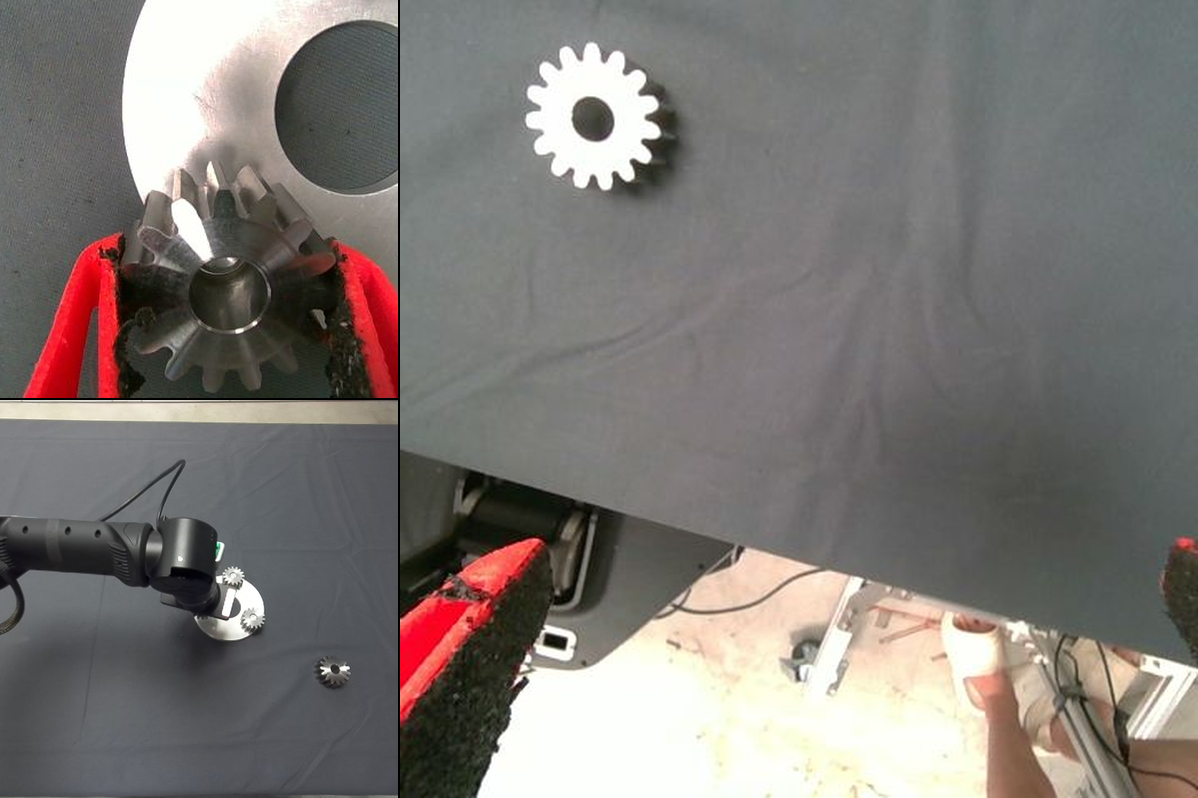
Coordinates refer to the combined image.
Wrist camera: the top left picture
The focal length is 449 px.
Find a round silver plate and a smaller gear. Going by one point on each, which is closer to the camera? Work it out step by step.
Round silver plate: pixel (205, 63), depth ≈ 13.2 cm
Smaller gear: pixel (230, 293), depth ≈ 8.6 cm
Comparison: 8.6 < 13.2
Closer: smaller gear
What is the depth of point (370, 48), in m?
0.137
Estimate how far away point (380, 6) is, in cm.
13.2
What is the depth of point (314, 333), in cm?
8.6
